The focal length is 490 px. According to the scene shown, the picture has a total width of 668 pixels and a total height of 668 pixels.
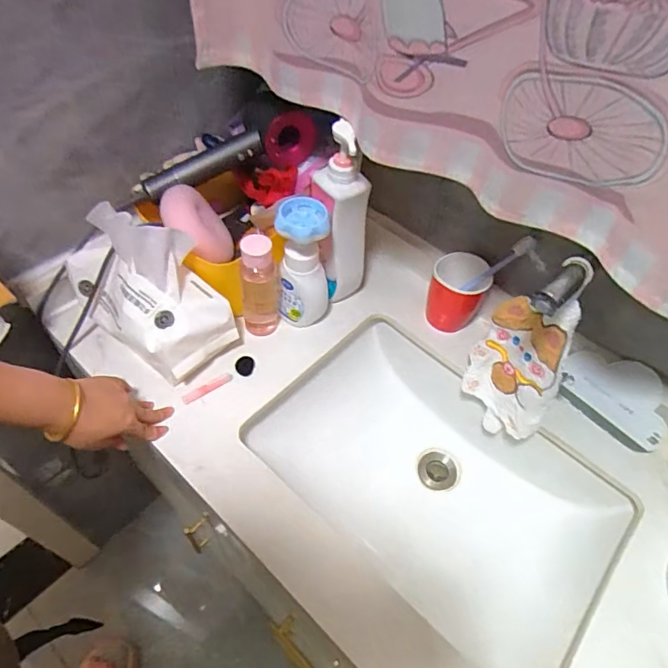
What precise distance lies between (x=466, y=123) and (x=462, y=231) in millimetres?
299

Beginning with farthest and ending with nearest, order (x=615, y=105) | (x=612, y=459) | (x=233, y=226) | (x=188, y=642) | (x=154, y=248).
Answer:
(x=188, y=642) → (x=233, y=226) → (x=612, y=459) → (x=154, y=248) → (x=615, y=105)

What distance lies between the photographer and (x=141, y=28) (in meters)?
0.623

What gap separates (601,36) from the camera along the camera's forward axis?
339mm

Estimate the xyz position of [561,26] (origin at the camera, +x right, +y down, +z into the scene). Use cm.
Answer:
(16.4, -22.1, 34.9)

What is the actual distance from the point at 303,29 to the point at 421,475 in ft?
2.064

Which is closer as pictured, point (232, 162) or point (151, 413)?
point (151, 413)

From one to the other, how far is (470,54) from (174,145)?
0.498 meters

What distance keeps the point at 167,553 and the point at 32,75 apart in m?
1.127

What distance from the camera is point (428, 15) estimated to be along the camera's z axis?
0.420 m

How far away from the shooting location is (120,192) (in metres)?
0.698

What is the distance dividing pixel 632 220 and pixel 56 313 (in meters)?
0.721

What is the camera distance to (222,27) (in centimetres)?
60.1

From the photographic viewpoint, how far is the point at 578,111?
0.382m

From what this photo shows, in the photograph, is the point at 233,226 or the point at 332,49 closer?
the point at 332,49

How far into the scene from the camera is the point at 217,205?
79.0cm

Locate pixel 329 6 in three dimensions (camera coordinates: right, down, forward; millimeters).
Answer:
(-5, -328, 485)

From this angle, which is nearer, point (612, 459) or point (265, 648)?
point (612, 459)

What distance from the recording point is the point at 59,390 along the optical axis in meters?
0.475

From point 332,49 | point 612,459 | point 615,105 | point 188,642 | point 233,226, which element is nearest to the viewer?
point 615,105

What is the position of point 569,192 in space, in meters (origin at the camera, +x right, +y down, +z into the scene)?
(0.205, -0.124, 0.424)

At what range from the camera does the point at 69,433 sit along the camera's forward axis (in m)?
0.500

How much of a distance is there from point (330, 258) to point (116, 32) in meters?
0.398
